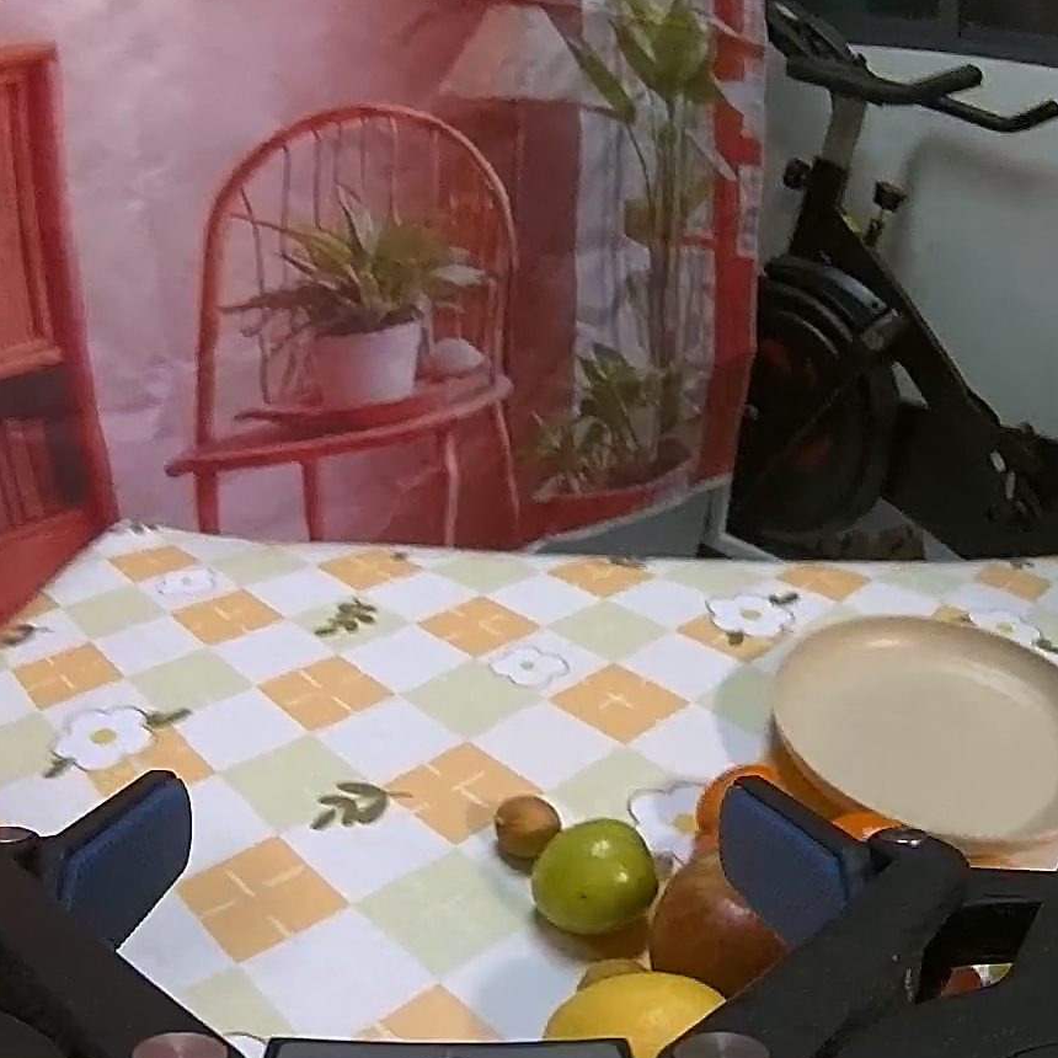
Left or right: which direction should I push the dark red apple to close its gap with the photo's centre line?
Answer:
left
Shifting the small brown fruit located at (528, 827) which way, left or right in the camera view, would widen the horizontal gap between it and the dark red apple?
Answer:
left
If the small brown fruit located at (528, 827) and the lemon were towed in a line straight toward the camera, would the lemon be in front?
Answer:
yes
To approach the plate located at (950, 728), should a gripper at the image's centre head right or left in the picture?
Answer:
right
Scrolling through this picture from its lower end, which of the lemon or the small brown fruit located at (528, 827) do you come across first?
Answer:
the lemon
